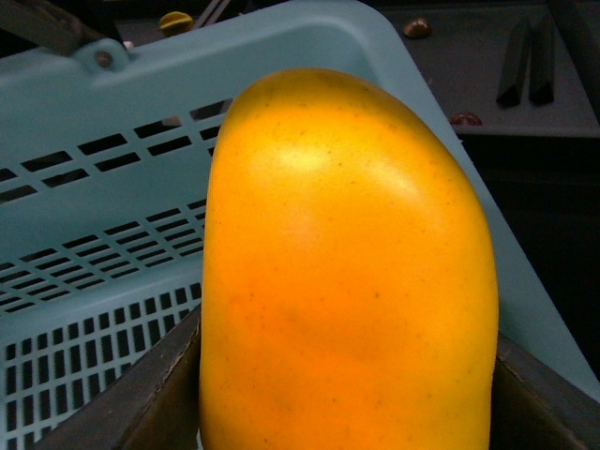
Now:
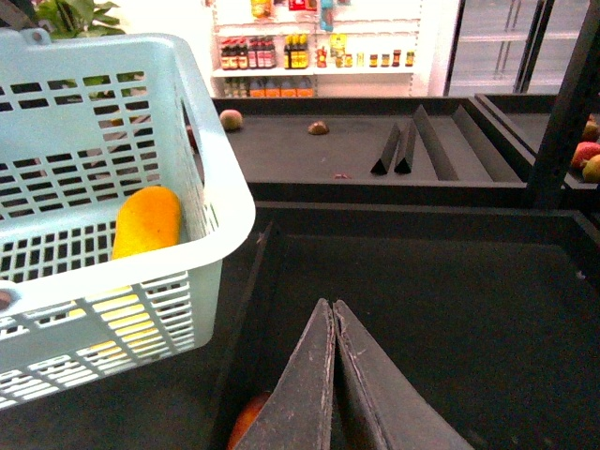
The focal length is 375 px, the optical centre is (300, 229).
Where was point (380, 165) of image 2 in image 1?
[511, 93]
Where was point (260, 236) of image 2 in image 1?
hidden
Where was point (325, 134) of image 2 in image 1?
[428, 37]
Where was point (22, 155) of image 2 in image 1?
[108, 224]
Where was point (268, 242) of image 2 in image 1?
hidden
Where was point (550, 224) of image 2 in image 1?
out of view
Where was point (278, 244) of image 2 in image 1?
hidden
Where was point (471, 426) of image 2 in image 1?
out of view
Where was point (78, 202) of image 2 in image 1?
[182, 250]
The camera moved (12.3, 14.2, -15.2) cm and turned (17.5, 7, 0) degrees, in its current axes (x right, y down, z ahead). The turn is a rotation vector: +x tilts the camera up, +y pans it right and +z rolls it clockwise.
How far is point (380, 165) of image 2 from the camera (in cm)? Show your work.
In image 1: (511, 93)
Lens distortion: small
Corrected for the turn = (511, 93) rotated by (-17.5, -7, 0) degrees = (444, 217)
Parallax in x = 444 - 380 = 64 px
Pixels from centre = 444 - 300 = 144 px
Depth = (focal length · move right - pixels from centre · move ahead) / parallax = (375 · 12.3 - 144 · (-15.2)) / 64 = (4612.5 - (-2188.8)) / 64 = 6801.3 / 64 = 106.3 cm
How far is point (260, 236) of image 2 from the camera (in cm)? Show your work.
In image 1: hidden, so can't triangulate
Depth by eye ≈ 82.5 cm
